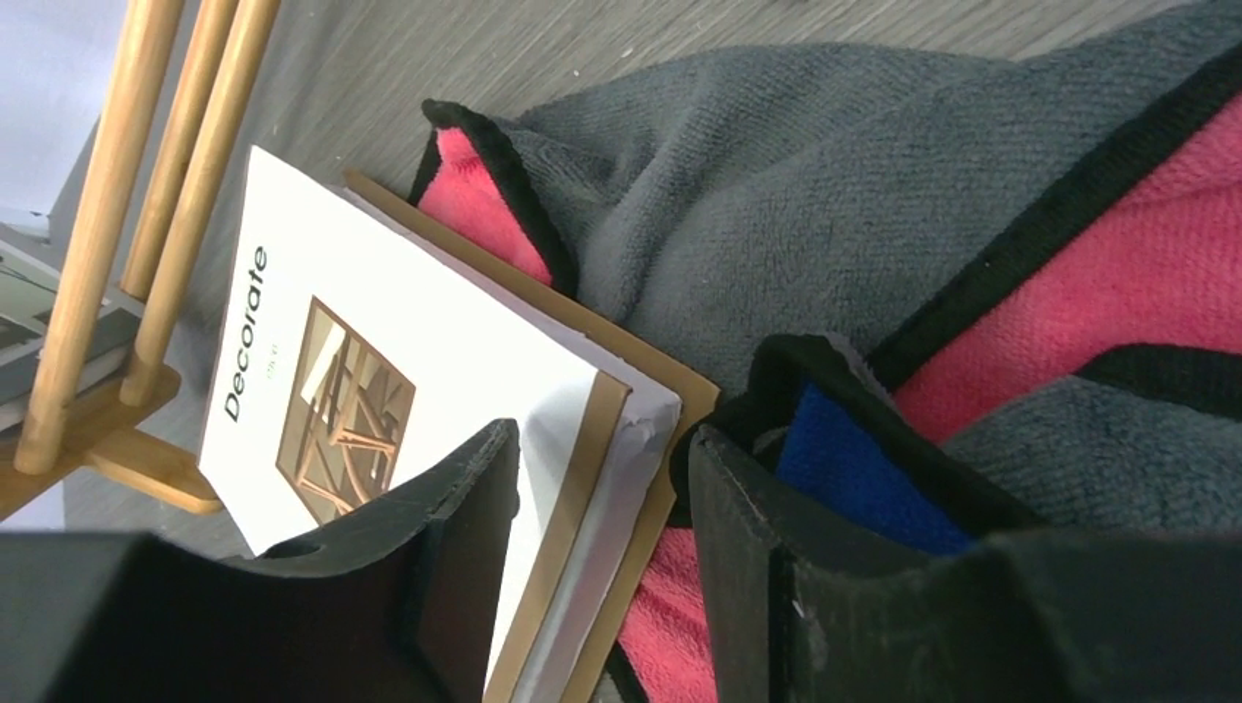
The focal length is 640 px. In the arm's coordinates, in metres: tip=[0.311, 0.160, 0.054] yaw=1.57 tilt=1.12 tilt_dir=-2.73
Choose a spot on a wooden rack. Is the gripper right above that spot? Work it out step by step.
Wooden rack: at (57, 425)
Spot straight below the gripper: (600, 436)
Gap right in the picture: about -0.292 m
Gap up in the picture: about 0.001 m
Picture right, in the arm's axes = (cos(yaw), sin(yaw)) = (cos(1.57), sin(1.57)) = (0.001, 1.000)
Picture up, in the arm's axes = (-sin(yaw), cos(yaw)) = (-1.000, 0.001)
Move = gap right * picture right + gap up * picture up = -0.292 * (0.001, 1.000) + 0.001 * (-1.000, 0.001) = (-0.001, -0.292) m
Goal = tip + move = (0.311, 0.160) + (-0.001, -0.292) = (0.310, -0.132) m
Length of the move = sqrt((-0.001)^2 + (-0.292)^2) = 0.292 m
Lined up (within 0.02 m)? 0.292 >= 0.02, so no
